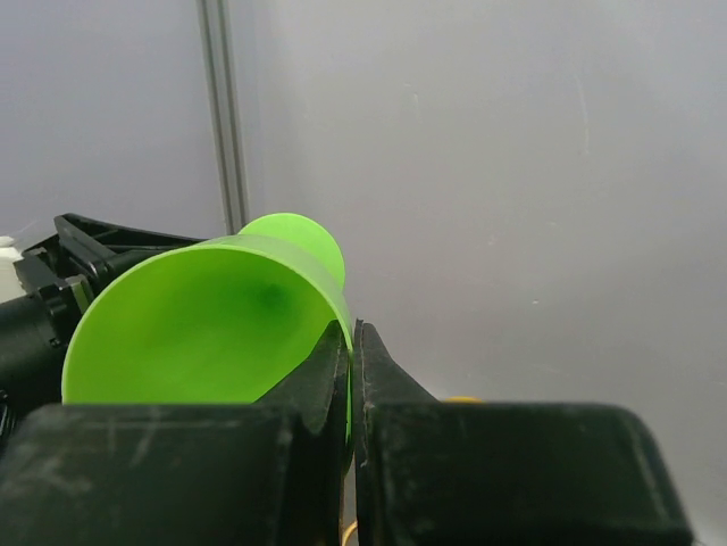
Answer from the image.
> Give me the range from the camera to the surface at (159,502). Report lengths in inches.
It's roughly 1.2 in from the lens.
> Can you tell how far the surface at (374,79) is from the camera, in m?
0.519 m.
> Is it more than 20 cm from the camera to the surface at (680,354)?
yes
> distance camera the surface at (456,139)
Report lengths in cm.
I'd estimate 49.5 cm.
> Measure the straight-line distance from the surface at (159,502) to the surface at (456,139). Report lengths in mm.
510 mm or so.
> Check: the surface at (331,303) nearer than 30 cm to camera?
yes
